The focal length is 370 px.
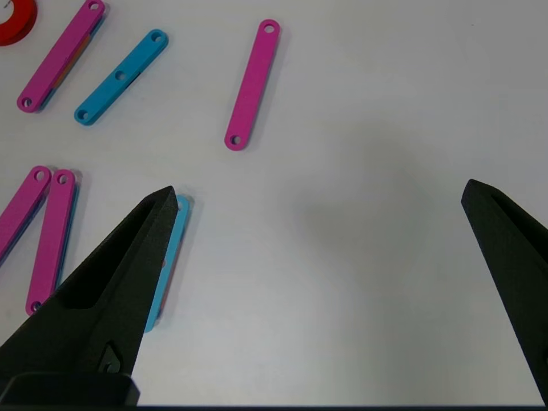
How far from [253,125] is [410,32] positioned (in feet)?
0.575

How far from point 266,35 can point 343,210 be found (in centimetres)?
17.7

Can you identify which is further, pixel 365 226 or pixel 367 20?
pixel 367 20

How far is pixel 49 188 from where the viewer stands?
1.148 feet

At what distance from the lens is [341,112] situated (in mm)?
342

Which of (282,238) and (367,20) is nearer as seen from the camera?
(282,238)

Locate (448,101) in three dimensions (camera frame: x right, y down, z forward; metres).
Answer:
(0.162, -0.096, 0.336)

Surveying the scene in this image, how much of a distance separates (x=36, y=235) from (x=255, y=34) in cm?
27.7

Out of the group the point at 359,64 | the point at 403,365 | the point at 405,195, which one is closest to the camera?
the point at 403,365

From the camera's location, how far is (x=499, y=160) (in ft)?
1.058

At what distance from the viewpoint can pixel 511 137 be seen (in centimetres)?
32.5

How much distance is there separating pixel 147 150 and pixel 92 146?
0.054 meters

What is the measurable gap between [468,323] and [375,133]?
182mm

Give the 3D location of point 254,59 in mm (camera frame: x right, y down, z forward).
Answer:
(-18, -134, 344)

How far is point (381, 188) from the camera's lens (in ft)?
1.072

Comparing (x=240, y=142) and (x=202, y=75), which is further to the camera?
(x=202, y=75)

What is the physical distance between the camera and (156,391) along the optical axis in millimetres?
312

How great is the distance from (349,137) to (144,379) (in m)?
0.274

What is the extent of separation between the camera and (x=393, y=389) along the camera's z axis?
0.295 meters

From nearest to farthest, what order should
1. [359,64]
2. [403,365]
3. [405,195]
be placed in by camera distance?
[403,365], [405,195], [359,64]

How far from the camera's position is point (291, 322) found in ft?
1.024

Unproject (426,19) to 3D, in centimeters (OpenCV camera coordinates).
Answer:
(14.7, -17.9, 35.1)

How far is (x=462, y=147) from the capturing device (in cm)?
32.7
